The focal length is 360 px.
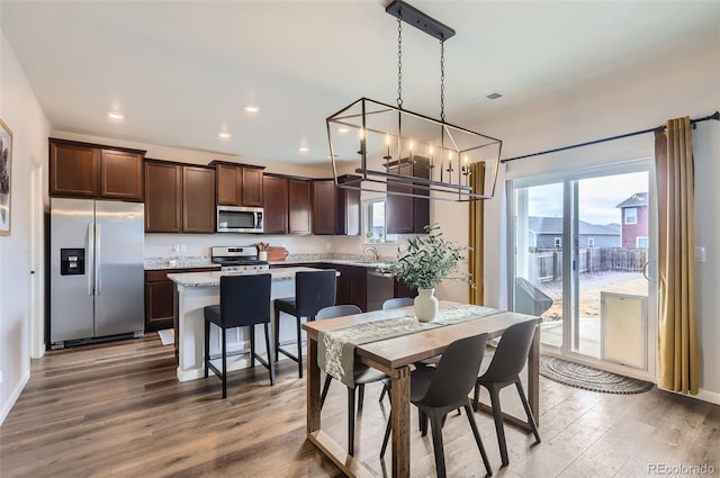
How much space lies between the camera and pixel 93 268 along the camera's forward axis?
4.33 metres

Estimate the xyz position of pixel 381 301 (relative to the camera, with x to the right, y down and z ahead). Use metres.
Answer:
(0.31, 0.89, 5.14)

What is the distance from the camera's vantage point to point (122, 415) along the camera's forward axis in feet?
8.51

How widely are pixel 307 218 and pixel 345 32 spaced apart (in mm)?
4311

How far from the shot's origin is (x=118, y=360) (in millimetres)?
3740

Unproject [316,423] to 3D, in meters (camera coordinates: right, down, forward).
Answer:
(-0.28, 1.18, 2.33)

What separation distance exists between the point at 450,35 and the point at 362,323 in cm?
201

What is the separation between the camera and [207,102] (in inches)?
147

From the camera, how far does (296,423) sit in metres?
2.51

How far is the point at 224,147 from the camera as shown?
18.3 feet

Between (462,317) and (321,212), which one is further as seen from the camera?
(321,212)

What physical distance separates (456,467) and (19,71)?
426 centimetres

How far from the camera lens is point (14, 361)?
2791 mm

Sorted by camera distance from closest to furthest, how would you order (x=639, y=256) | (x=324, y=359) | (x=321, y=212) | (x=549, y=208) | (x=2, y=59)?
(x=324, y=359)
(x=2, y=59)
(x=639, y=256)
(x=549, y=208)
(x=321, y=212)

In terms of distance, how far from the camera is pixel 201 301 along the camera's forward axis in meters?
3.33

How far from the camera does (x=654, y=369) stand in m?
3.12

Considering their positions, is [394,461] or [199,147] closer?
[394,461]

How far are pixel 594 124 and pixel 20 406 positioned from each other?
530 cm

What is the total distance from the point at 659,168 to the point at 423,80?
6.73 feet

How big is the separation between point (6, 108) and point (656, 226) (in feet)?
16.8

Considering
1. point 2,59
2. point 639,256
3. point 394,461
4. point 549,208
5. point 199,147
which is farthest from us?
point 199,147

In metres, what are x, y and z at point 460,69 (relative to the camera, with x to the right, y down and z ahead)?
(0.82, -1.39, 2.97)
